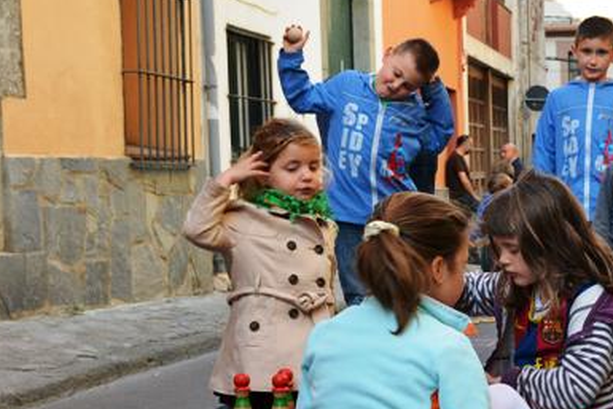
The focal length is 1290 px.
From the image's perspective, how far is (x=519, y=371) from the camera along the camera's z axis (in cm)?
393

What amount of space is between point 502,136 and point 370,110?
22085 mm

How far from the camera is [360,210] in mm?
5660

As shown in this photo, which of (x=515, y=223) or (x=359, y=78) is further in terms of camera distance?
(x=359, y=78)

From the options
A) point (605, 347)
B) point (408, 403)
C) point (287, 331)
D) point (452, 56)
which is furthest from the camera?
point (452, 56)

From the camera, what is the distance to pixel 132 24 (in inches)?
429

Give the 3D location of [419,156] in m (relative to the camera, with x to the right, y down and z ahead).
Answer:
(0.53, -0.22, 6.00)

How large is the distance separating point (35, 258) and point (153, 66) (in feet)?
8.27

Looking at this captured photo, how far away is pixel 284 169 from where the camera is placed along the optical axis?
180 inches

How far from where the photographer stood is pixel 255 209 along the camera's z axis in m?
4.59

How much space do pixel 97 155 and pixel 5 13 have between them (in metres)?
1.50

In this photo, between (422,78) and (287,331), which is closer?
(287,331)

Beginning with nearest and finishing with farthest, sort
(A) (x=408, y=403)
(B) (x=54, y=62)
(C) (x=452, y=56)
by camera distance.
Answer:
(A) (x=408, y=403) → (B) (x=54, y=62) → (C) (x=452, y=56)

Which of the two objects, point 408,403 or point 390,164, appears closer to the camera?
point 408,403

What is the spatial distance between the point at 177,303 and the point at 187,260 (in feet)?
2.84

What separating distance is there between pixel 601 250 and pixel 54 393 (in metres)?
3.57

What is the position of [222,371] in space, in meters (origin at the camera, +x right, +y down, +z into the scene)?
(-0.30, 0.59, 4.58)

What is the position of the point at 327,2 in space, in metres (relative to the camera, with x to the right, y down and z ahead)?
(0.25, -2.36, 15.29)

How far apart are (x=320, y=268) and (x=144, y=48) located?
6635mm

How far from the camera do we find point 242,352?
449cm

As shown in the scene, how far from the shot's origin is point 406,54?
5570 mm

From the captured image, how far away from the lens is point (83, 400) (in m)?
6.55

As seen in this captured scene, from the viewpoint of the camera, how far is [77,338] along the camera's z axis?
8.09m
